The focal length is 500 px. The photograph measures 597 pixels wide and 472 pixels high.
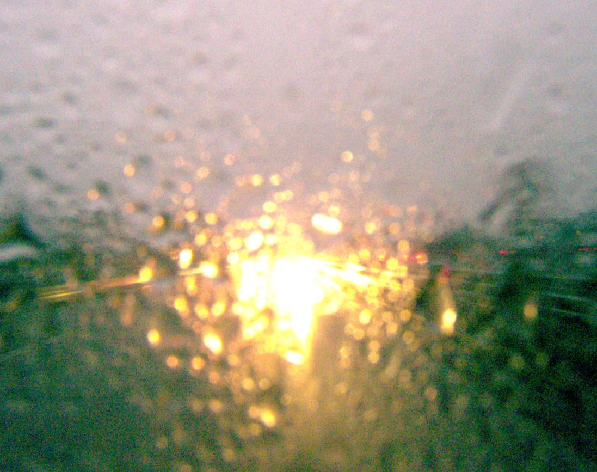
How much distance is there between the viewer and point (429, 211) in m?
8.45

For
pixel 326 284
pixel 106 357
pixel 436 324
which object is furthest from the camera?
pixel 326 284

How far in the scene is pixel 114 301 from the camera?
2035 cm

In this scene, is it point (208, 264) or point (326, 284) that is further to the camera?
point (208, 264)

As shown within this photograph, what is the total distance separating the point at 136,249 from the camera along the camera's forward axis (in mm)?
49682

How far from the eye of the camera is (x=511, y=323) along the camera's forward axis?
9.40m

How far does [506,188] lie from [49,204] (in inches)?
1238

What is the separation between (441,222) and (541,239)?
1.56 meters

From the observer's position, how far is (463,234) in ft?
27.4

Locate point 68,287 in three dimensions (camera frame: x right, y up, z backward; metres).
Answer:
(-9.07, -2.04, -19.20)

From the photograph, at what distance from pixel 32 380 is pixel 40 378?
0.38ft

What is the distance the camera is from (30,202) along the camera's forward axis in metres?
32.5

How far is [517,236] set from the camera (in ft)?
26.1

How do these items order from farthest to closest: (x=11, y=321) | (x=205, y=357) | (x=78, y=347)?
1. (x=11, y=321)
2. (x=78, y=347)
3. (x=205, y=357)

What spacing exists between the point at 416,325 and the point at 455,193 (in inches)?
150

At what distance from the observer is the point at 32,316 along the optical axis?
15507mm

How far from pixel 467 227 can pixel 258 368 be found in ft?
13.4

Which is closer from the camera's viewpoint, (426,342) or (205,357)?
(205,357)

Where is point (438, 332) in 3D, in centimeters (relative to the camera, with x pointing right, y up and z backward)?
(269, -188, -952)

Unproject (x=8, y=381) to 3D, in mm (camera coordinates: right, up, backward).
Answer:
(-4157, -2086, -6882)

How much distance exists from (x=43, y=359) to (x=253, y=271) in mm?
37658

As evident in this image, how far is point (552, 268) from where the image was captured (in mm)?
7837

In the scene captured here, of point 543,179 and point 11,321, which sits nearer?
point 543,179
